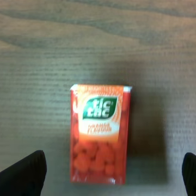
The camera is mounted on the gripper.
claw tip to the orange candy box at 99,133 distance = 0.8 in
